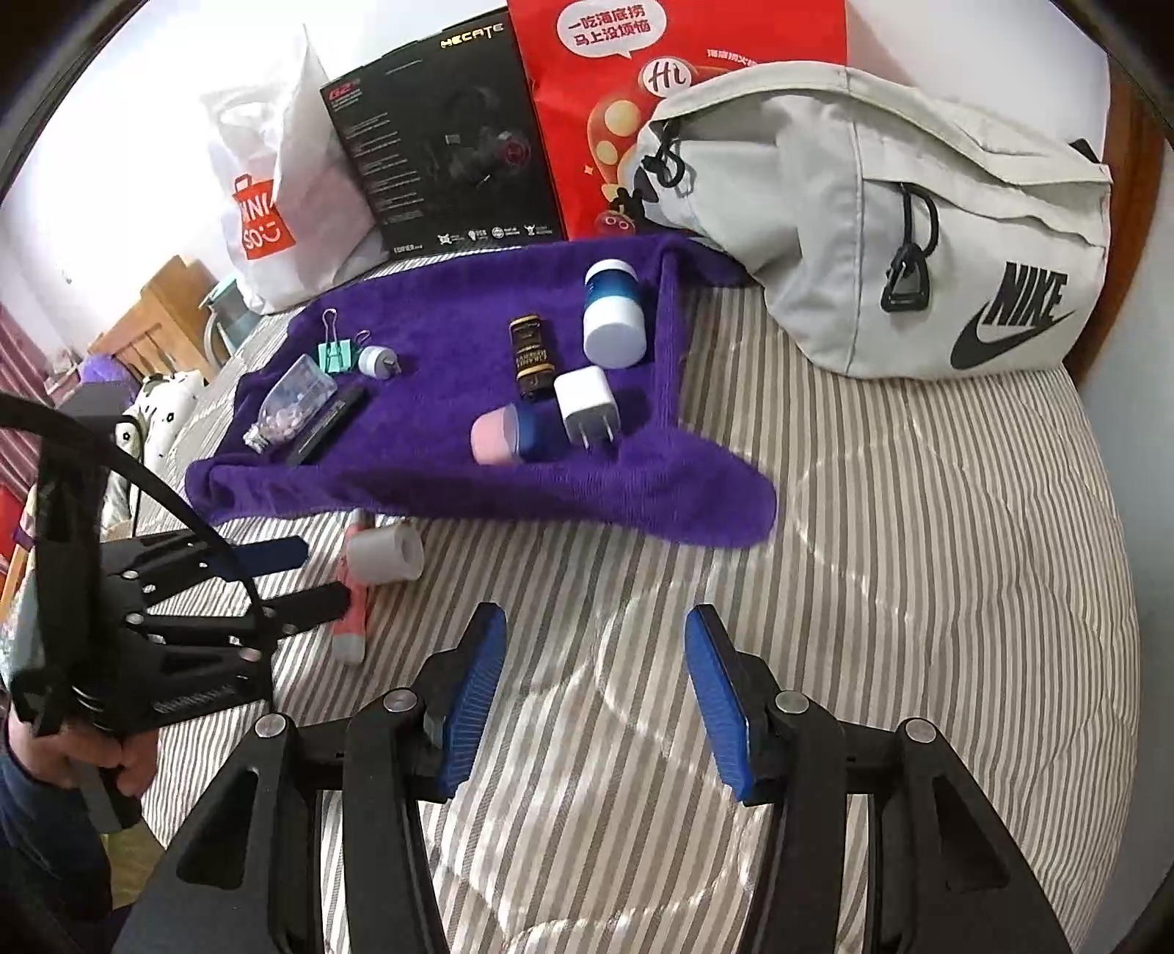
Measure the white charger seen at (585,395) for me, longest side. Use centimeters. Return JSON.
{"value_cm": 3.8}
What's the actual width across the white charger seen at (585,395) in centimeters? Return JSON.
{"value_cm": 2.6}
What's the depth of the white drawstring bag seen at (915,233) in this frame in centimeters? Return JSON.
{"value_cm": 14.4}
Now find how far the white drawstring bag seen at (915,233) is from the white charger seen at (585,395). Use centimeters. Return JSON.
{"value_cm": 18.6}
